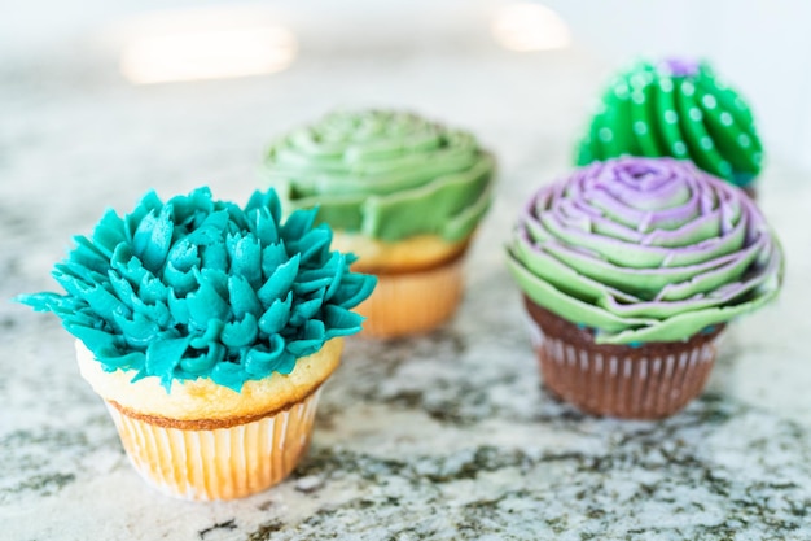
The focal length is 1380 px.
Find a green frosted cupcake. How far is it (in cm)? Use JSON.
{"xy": [390, 205], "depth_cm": 47.1}
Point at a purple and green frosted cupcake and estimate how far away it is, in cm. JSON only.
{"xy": [638, 279], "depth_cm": 42.1}
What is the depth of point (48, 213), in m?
0.610
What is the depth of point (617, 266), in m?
0.424
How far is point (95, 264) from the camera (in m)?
0.403
